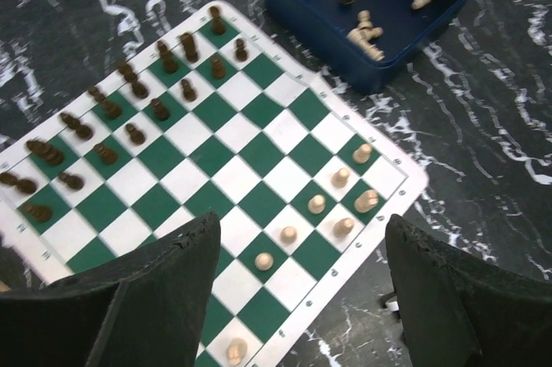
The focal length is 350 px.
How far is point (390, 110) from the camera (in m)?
0.395
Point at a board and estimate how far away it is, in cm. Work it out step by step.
Pixel: (215, 176)
Endpoints: (83, 94), (328, 301)
Apparent size = sqrt((328 - 83)^2 + (301 - 94)^2) = 321 px
Real size: about 33.3 cm
Distance = focal length * real size / apparent size = 350 * 33.3 / 321 = 36.3 cm
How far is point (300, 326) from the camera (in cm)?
31.8
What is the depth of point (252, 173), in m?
0.356
